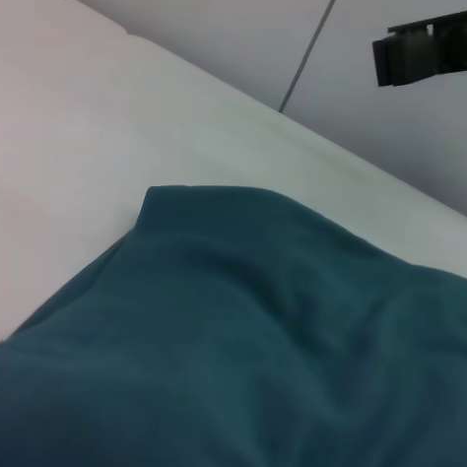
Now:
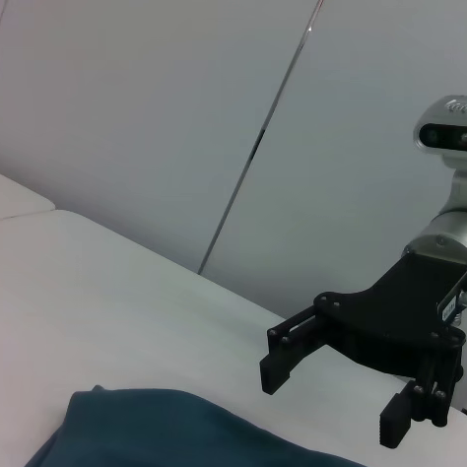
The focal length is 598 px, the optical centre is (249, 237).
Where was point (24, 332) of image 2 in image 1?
[97, 138]
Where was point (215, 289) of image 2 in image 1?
[296, 128]
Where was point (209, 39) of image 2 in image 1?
out of view
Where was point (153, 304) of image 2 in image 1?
[231, 133]
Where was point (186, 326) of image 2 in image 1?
[266, 157]
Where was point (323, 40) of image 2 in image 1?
out of view
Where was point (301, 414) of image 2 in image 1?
[389, 249]
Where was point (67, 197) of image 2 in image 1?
[140, 25]
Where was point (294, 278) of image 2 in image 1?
[384, 121]
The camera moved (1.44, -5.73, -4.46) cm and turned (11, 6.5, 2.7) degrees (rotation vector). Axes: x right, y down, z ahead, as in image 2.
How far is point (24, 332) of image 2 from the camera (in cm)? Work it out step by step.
In image 1: (97, 138)
Lens distortion: small
With the camera's turn undone = (97, 138) rotated by (-11, -6.5, -2.7) degrees = (23, 261)
Shift in y = 261 - 332 = -71 px
Pixels from centre = 261 - 237 = 24 px
Depth = (focal length * move down - pixels from centre * move ahead) / shift = (598 * (-5.73) - 24 * (-4.46)) / (-71) = (-3426.54 - (-107.04)) / (-71) = -3319.5 / (-71) = 46.8 cm
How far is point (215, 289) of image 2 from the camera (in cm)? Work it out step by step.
In image 1: (296, 128)
Lens distortion: small
With the camera's turn undone = (296, 128) rotated by (-11, -6.5, -2.7) degrees = (225, 244)
Shift in y = 244 - 289 = -45 px
Pixels from centre = 244 - 237 = 7 px
Depth = (focal length * move down - pixels from centre * move ahead) / shift = (598 * (-5.73) - 7 * (-4.46)) / (-45) = (-3426.54 - (-31.22)) / (-45) = -3395.32 / (-45) = 75.5 cm
